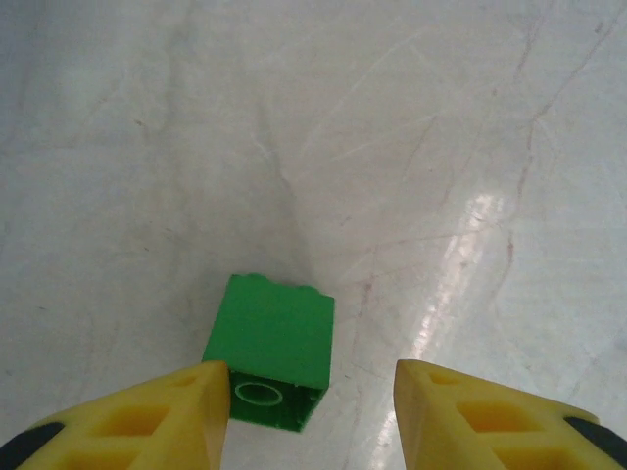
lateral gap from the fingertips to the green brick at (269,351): Left: 1.0 centimeters
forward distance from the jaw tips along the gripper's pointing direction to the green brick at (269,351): 0.7 centimeters
